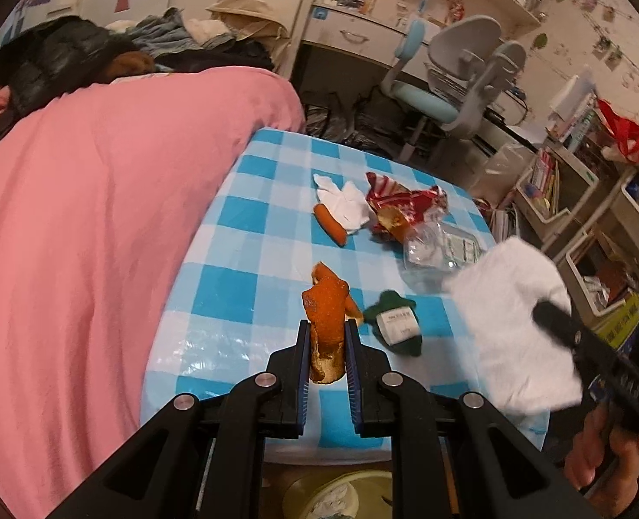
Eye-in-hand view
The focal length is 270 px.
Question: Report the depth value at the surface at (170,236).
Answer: Depth: 248 mm.

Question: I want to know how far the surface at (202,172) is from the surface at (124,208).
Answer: ~126 mm

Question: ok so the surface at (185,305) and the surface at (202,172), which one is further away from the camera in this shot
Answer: The surface at (202,172) lies farther out.

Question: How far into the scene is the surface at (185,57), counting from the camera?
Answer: About 576 mm.

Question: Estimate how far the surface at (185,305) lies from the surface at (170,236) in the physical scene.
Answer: I get 82 mm.

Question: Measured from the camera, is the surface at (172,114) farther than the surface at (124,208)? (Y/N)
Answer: Y

